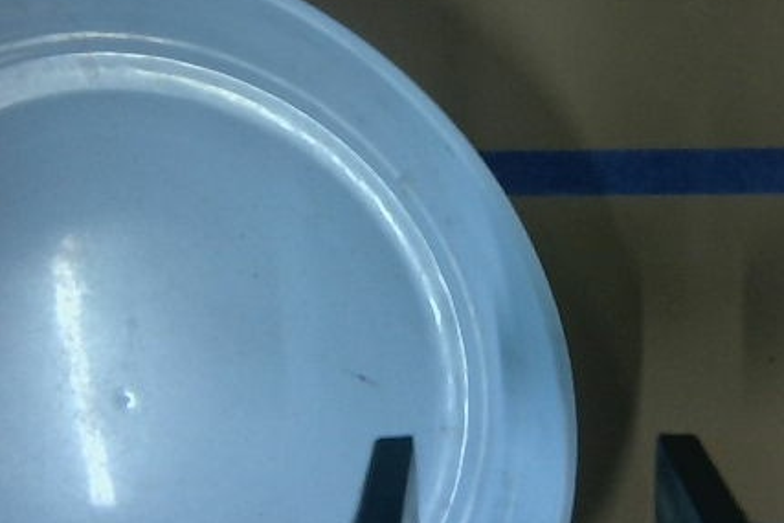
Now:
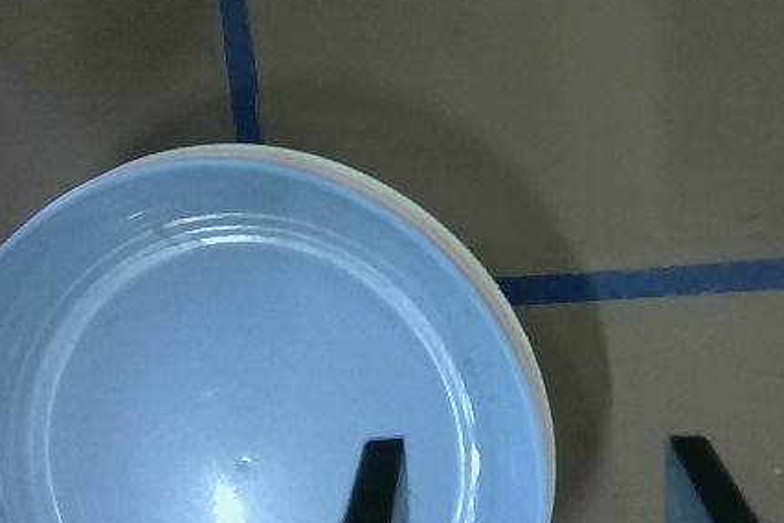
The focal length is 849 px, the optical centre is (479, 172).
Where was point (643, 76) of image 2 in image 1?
out of view
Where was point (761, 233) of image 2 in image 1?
out of view
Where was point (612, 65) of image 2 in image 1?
out of view
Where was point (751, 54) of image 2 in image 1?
out of view
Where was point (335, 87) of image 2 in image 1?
out of view
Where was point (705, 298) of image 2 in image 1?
out of view
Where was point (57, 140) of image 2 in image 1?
out of view
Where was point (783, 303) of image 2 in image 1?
out of view
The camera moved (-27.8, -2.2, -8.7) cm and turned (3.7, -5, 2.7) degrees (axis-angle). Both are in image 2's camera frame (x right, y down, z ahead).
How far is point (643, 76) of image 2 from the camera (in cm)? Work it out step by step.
Match in image 1: out of view, so can't triangulate
Estimated depth ≈ 29.2 cm
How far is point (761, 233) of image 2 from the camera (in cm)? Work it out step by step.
Match in image 1: out of view, so can't triangulate
Estimated depth ≈ 29.2 cm
